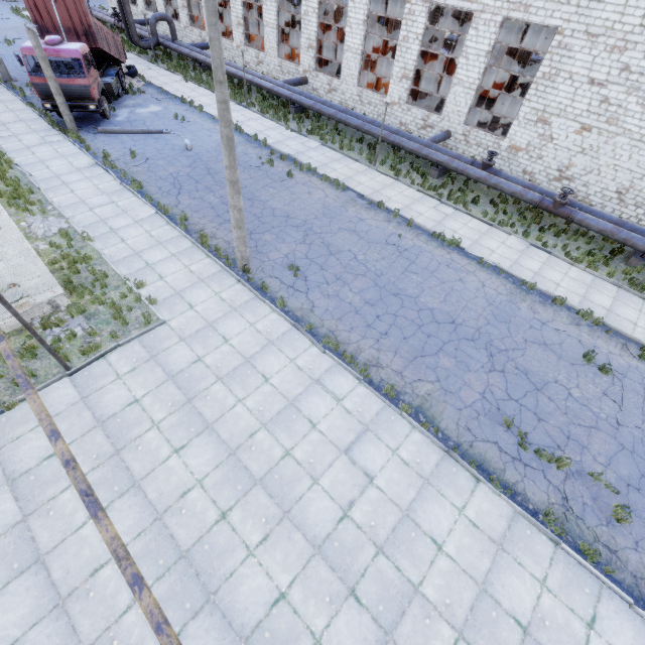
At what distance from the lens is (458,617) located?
260 inches

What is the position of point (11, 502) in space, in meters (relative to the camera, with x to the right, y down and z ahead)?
(-6.90, 3.99, 7.16)

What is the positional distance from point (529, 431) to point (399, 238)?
942 centimetres

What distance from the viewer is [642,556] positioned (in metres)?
7.58

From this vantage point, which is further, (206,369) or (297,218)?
(297,218)

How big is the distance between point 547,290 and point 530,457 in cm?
766

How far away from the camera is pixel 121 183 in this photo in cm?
1595

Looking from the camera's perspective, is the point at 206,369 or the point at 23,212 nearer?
the point at 206,369

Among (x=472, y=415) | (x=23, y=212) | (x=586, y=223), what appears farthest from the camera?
(x=586, y=223)

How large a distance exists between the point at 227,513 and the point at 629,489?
1040cm

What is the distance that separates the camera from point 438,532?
7535 millimetres

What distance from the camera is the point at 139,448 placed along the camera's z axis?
8.15 m

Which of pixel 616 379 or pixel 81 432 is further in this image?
pixel 616 379

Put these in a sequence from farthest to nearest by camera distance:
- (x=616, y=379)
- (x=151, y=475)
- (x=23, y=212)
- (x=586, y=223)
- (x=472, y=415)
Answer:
(x=586, y=223) > (x=23, y=212) > (x=616, y=379) > (x=472, y=415) > (x=151, y=475)

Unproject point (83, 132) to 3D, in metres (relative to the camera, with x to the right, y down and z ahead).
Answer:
(-14.39, -11.42, 19.39)

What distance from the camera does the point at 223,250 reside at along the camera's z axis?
13445 millimetres

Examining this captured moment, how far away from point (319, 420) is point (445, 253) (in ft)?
32.6

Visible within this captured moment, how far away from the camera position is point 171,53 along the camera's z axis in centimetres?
3259

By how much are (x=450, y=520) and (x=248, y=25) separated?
131 feet

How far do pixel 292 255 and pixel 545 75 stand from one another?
16.9 m

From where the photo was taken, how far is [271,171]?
18266mm

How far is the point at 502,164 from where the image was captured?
2053 centimetres

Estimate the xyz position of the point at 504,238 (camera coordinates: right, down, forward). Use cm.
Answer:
(898, -415, 1591)
